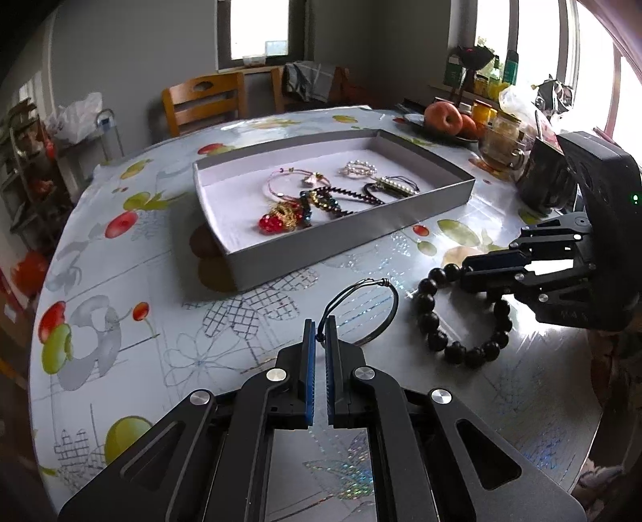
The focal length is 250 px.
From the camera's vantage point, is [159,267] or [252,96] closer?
[159,267]

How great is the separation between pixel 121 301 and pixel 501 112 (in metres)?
0.756

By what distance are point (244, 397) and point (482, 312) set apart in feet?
0.570

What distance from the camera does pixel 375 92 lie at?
119.4 centimetres

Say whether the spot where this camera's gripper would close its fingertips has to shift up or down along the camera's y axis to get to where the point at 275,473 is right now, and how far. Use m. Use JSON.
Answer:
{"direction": "down", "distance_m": 0.068}

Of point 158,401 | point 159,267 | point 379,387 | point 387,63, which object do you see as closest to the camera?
point 379,387

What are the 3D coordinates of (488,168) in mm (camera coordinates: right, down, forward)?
(339, -198, 390)

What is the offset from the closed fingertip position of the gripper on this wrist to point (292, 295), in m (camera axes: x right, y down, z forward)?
(-0.019, -0.014, 0.038)

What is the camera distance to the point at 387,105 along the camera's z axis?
1.167 metres

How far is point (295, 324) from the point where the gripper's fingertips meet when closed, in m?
0.028

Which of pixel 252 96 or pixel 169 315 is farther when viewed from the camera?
pixel 252 96

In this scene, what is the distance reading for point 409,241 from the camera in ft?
0.696

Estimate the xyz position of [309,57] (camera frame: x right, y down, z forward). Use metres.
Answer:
(-0.069, -1.191, 1.042)

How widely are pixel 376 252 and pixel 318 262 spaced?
0.049 m

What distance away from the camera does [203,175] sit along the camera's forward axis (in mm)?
263

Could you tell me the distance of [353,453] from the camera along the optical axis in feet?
0.321

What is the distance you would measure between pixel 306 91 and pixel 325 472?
130.7 centimetres

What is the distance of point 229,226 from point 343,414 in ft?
0.635

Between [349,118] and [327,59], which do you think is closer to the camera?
[349,118]

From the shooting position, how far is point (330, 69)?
970 mm

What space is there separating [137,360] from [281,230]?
0.156 metres

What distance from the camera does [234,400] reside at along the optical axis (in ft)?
0.236

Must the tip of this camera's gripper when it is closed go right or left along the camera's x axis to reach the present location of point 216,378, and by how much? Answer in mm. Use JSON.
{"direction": "left", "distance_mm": 60}

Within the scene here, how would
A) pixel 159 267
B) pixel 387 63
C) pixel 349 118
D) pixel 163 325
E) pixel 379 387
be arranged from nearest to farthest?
pixel 379 387, pixel 163 325, pixel 159 267, pixel 349 118, pixel 387 63

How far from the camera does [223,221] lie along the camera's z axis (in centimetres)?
22.0

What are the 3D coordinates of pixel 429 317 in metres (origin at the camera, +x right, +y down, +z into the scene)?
(0.068, 0.033, 0.144)

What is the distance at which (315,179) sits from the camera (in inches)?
10.65
